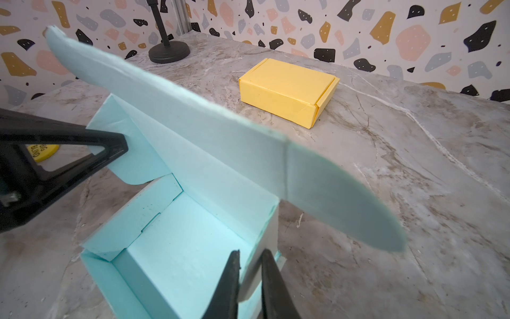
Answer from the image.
### Where do I need to move, side to side and up and down, to be pointing at the yellow box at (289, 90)? Use inches.
right by 2.7 in, up by 1.8 in

### Advance the TCP 4 in along its approach direction: would it remain short of the yellow box?
yes

